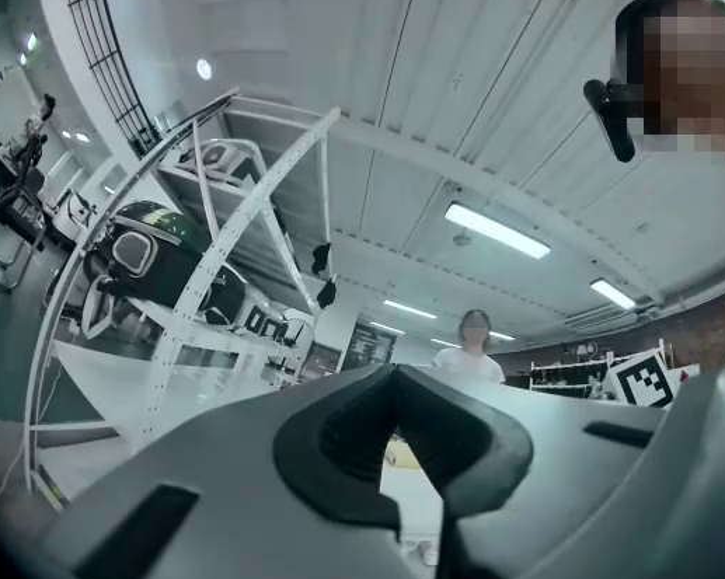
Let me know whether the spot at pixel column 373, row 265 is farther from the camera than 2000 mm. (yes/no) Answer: yes
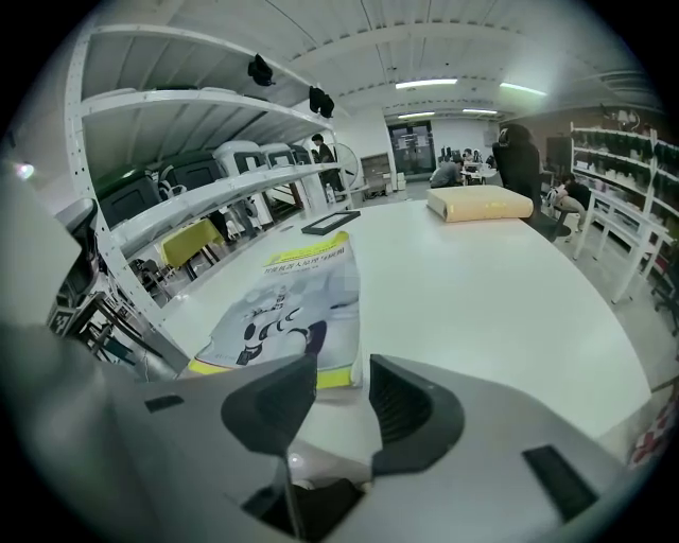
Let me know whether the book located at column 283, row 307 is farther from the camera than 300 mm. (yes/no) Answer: no
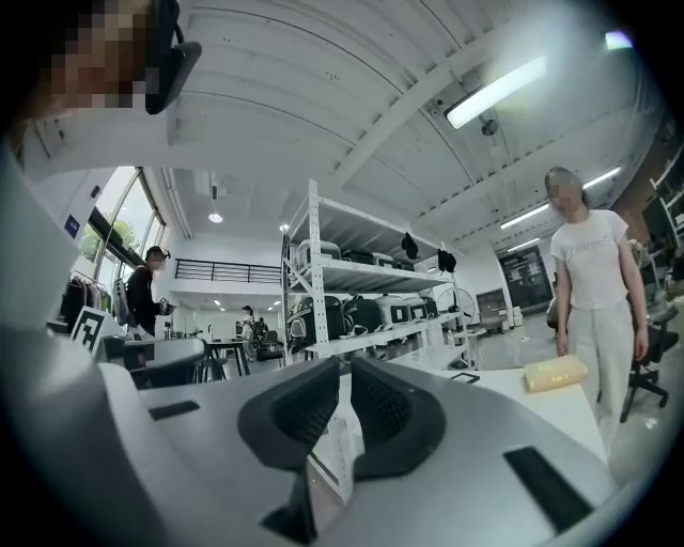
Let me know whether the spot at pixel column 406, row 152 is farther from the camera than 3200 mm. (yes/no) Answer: no
